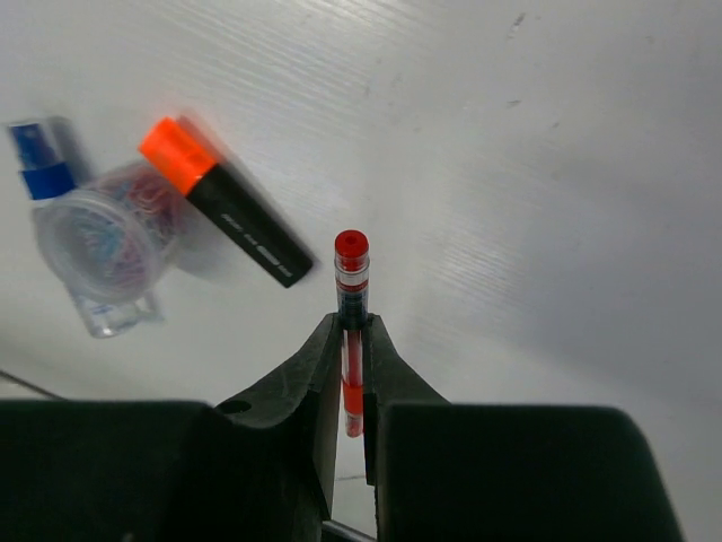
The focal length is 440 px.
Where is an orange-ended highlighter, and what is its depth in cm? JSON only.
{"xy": [169, 147], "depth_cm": 21.8}
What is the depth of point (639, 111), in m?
0.177
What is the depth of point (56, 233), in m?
0.215
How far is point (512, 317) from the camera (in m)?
0.236
